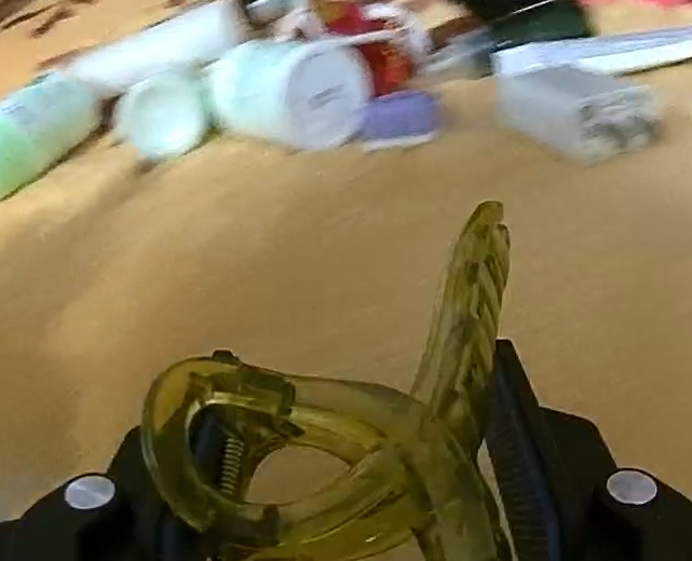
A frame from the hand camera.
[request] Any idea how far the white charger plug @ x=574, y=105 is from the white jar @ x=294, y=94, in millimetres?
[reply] 114 millimetres
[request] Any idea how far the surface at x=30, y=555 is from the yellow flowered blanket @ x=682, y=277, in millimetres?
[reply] 156 millimetres
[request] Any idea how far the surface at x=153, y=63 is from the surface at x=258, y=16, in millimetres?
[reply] 77 millimetres
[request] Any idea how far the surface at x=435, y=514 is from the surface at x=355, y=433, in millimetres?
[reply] 17 millimetres
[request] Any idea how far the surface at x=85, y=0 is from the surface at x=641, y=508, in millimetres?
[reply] 653 millimetres
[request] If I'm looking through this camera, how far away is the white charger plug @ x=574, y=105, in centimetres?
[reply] 20.6 centimetres
